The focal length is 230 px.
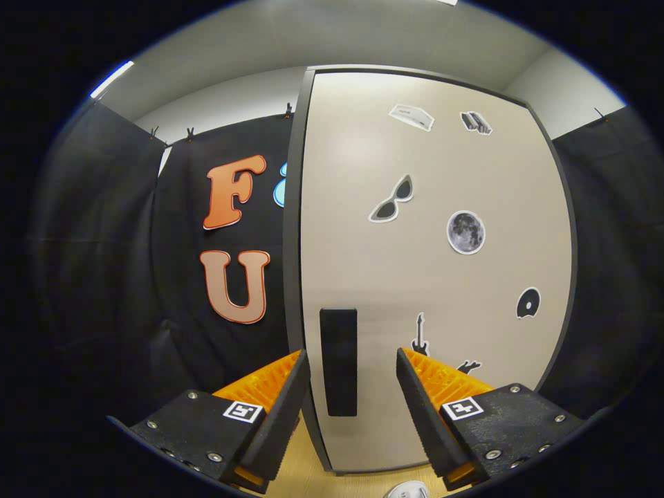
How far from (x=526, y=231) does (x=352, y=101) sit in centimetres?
26.0

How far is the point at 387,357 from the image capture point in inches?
7.31

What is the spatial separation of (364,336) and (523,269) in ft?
0.63

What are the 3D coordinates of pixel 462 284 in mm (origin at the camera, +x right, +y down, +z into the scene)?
(122, 38, 185)

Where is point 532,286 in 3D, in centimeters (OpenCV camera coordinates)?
(22.4, 4.7, 17.8)

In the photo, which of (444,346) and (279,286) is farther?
(279,286)

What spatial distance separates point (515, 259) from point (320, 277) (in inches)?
8.04

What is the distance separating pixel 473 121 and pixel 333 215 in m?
0.22

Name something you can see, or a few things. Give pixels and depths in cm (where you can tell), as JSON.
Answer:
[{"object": "shoe cabinet door", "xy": [438, 276], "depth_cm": 18.7}, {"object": "black cloth wall", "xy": [106, 242]}, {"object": "guitar", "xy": [419, 342], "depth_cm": 18.5}, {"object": "dark edge strip", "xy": [290, 227], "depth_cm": 20.7}, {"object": "disc", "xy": [528, 302], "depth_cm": 17.8}, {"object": "moon", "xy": [466, 232], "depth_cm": 18.8}]

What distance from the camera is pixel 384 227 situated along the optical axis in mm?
194

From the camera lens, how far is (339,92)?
0.689ft

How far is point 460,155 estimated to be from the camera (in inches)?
7.58

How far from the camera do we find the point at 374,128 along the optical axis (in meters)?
0.20

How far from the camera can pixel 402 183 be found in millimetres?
195

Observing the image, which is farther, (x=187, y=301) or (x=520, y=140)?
(x=187, y=301)

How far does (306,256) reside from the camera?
20.0 cm

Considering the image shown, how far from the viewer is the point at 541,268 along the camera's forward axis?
178mm
